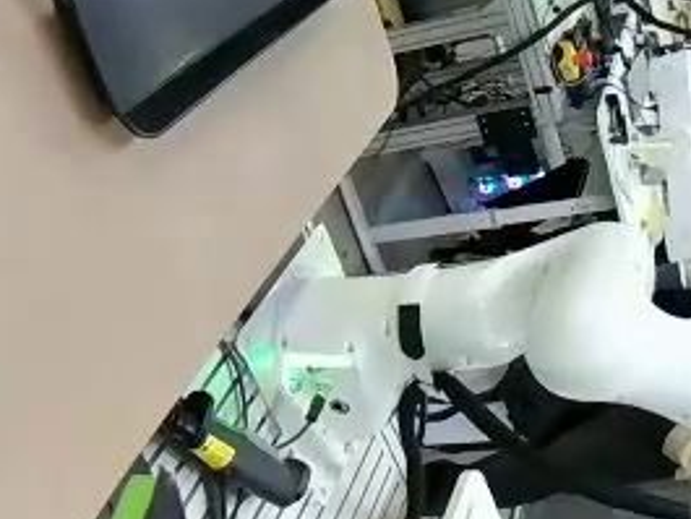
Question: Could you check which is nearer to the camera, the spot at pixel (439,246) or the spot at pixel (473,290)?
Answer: spot at pixel (473,290)

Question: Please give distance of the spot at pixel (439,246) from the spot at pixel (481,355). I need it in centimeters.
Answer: 210.1

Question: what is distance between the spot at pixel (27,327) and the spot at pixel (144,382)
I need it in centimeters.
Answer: 11.1

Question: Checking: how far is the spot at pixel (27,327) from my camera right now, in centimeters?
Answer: 53.9

